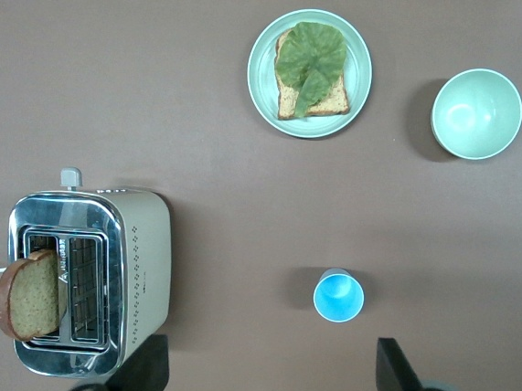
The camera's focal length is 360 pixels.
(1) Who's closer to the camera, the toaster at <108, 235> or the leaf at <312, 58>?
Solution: toaster
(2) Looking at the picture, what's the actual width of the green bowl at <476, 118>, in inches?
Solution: 5.2
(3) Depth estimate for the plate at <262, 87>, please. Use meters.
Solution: 0.583
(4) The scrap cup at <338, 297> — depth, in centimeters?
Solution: 60.9
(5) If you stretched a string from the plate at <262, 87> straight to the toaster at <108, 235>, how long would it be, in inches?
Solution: 13.0
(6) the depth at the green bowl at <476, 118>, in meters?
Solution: 0.575
